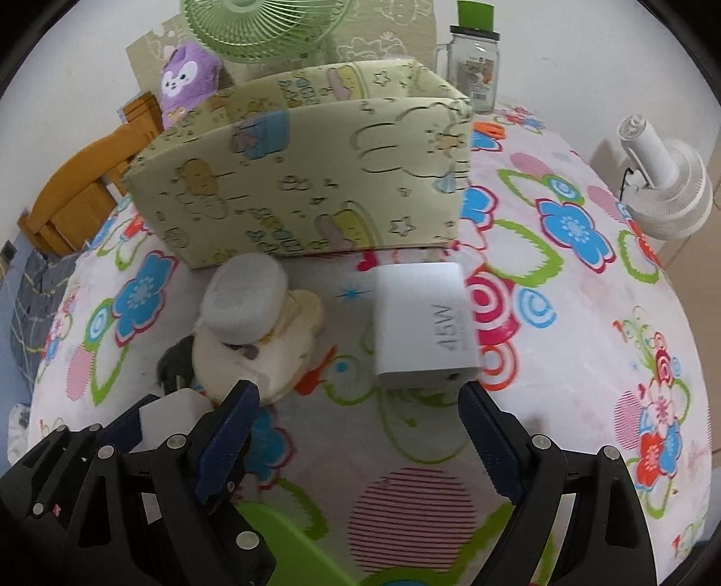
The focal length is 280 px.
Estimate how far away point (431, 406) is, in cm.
12.3
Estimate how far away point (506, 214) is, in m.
0.18
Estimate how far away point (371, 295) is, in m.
0.16
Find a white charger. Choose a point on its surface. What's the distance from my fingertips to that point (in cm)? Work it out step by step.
Where the fingertips would meet: pixel (360, 385), depth: about 12.9 cm
White charger: pixel (426, 346), depth: about 11.2 cm
Forward = object depth - fingertip depth = 11.2 - 12.9 = -1.7 cm
Right of the fingertips: about 2.7 cm
Down from the fingertips: about -2.1 cm
Total distance = sqrt(forward^2 + right^2 + down^2) = sqrt((-1.7)^2 + 2.7^2 + (-2.1)^2) = 3.8 cm
